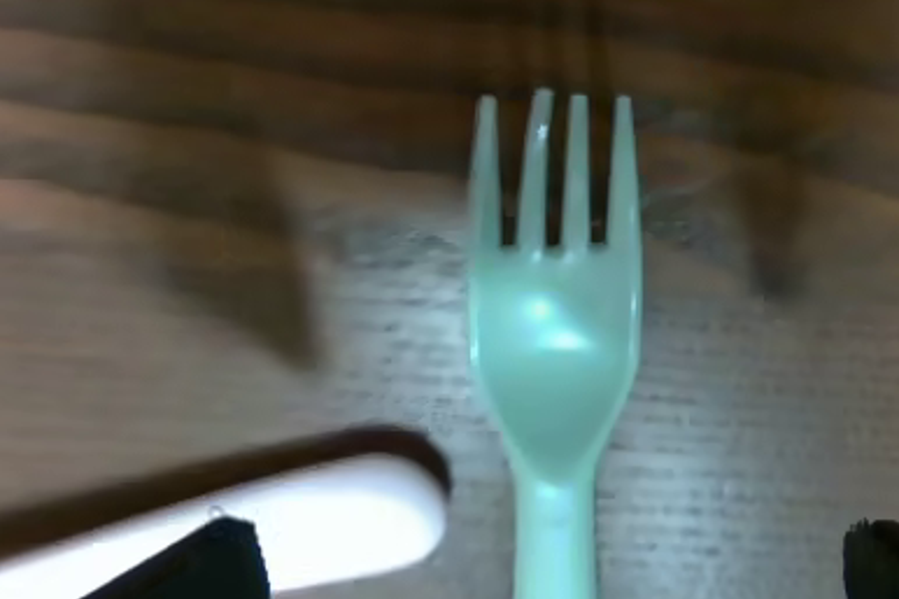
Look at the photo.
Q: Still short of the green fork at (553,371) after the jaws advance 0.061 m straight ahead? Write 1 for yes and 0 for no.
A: 0
